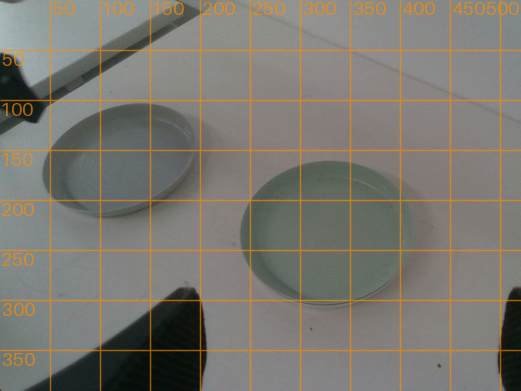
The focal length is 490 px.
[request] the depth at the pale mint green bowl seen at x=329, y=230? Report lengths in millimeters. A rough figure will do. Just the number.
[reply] 543
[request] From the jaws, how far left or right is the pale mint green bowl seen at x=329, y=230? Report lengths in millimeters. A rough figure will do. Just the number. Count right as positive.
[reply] -6
